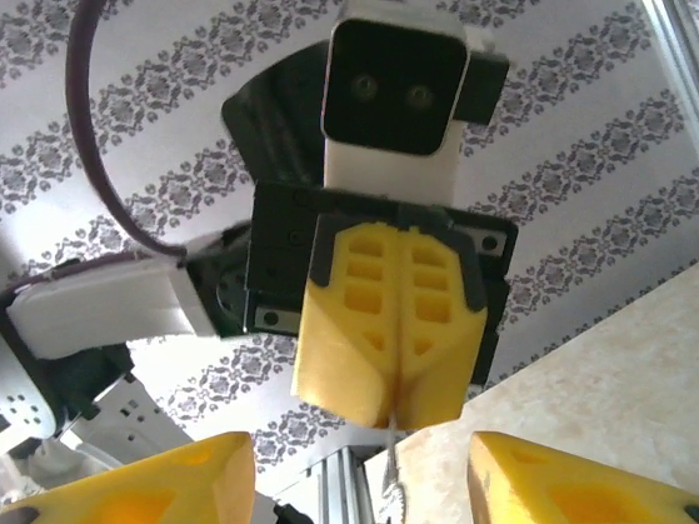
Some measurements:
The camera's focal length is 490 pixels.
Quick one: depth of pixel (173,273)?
Roughly 0.304m.

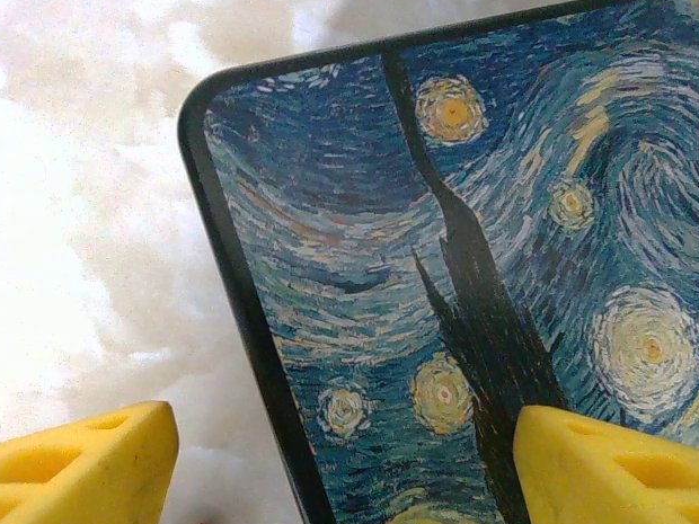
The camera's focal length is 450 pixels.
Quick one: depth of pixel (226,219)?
Roughly 0.087m.

